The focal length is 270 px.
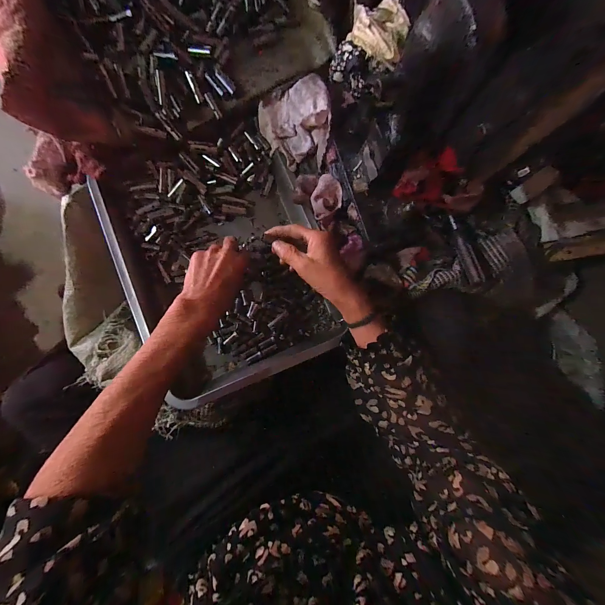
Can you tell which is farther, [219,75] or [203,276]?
[219,75]

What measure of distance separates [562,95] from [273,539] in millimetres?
508

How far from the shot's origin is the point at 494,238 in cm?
38.2

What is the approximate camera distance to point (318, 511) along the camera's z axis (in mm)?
366

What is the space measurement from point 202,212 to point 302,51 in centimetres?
26.9

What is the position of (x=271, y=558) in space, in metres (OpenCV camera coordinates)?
(-0.038, 0.319, 0.338)

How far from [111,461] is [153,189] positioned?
364 mm

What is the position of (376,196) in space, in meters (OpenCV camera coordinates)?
(0.103, -0.147, 0.375)

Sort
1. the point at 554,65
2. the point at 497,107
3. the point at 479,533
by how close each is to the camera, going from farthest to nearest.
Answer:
the point at 479,533, the point at 497,107, the point at 554,65

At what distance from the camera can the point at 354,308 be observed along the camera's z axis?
12.15 inches

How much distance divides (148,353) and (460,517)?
34.7cm

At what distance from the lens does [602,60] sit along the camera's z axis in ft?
0.422

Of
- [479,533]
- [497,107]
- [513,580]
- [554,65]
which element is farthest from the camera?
[479,533]

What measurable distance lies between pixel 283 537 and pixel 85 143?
57.6cm

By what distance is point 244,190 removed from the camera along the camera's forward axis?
1.436 feet

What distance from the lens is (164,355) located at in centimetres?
27.8

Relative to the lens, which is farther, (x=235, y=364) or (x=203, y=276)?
(x=235, y=364)

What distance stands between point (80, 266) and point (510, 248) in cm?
61.9

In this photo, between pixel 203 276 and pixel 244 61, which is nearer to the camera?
pixel 203 276

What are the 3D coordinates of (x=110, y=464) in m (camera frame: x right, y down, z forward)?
(-0.169, 0.143, 0.239)

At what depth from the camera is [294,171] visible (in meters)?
0.414

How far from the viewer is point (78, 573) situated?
0.190m

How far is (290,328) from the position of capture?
0.417 metres
